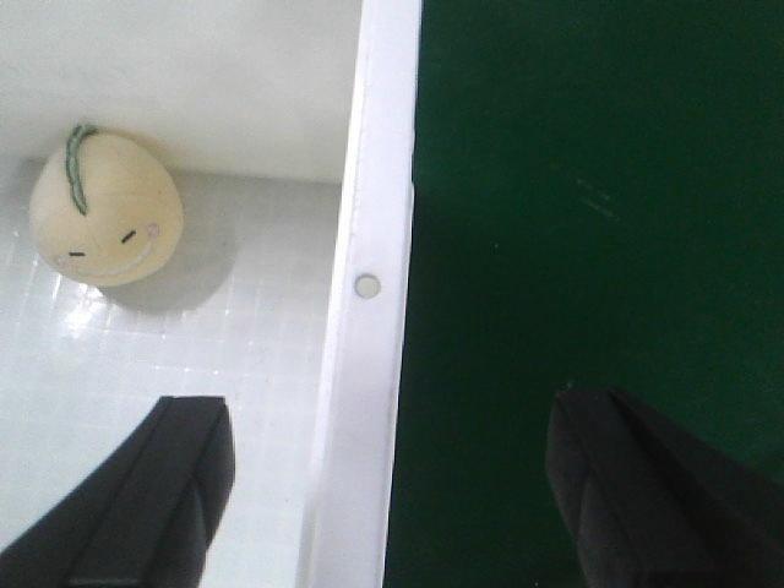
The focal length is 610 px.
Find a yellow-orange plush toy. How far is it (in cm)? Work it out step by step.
Pixel: (109, 219)
Edge pixels: (73, 279), (140, 145)
Size in pixels = sqrt((140 - 73)^2 + (279 - 145)^2) = 150 px
True size: about 7.7 cm
Depth = focal length * true size / size in pixels = 610 * 7.7 / 150 = 31.3 cm
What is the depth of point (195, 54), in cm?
26.5
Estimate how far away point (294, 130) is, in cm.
32.0
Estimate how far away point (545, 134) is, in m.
0.393
